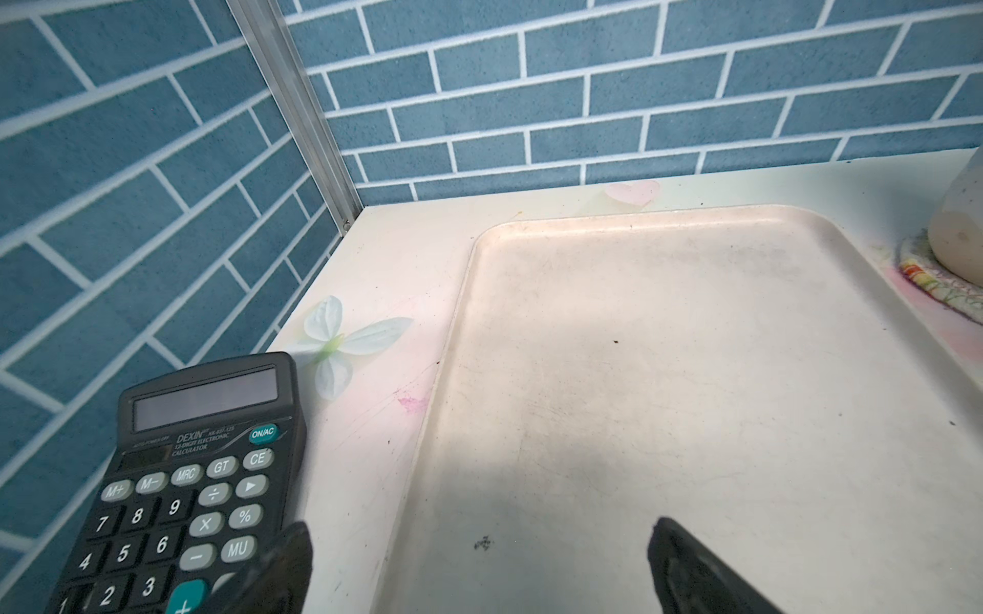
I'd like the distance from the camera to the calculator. About 7.3 in
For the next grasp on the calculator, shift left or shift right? Left
